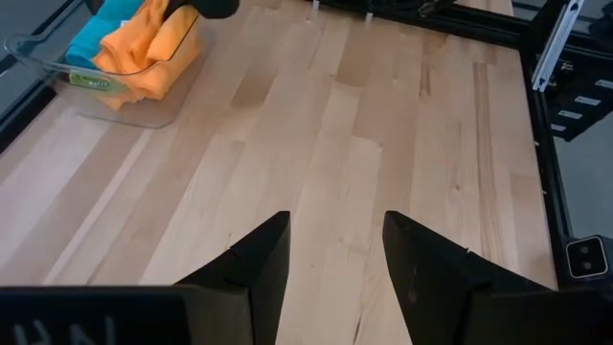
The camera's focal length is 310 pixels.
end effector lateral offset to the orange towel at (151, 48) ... left: 21 cm
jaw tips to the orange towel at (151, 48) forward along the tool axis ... 33 cm
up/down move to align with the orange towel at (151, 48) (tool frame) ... up: 7 cm
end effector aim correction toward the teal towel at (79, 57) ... left: 30 cm / up: 6 cm
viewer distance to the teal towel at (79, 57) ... 39 cm
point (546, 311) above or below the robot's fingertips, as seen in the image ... below
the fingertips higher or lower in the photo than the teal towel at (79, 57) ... lower
